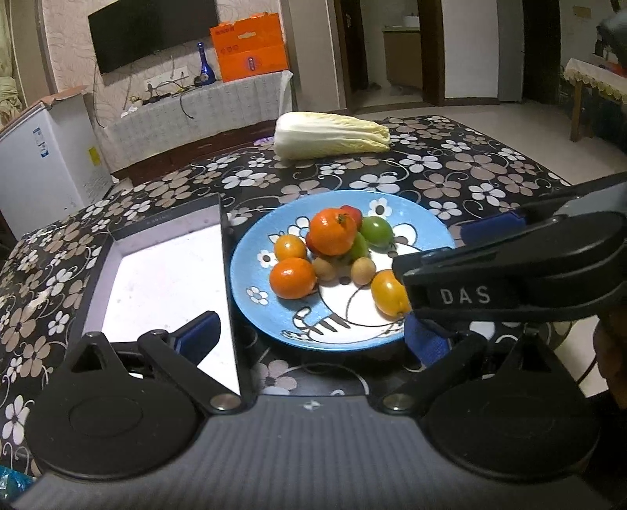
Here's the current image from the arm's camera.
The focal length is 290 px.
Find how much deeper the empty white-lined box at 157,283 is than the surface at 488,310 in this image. 221 millimeters, approximately.
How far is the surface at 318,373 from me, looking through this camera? The camera is 207 millimeters from the surface at 318,373.
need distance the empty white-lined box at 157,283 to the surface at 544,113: I'd say 3778 millimeters.
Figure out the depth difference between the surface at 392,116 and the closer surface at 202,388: 2155 millimeters more distance.
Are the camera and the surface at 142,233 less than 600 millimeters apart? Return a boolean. True
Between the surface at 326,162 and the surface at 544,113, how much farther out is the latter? by 1795 millimeters
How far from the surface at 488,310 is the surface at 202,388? Roughly 90 millimeters in a straight line.
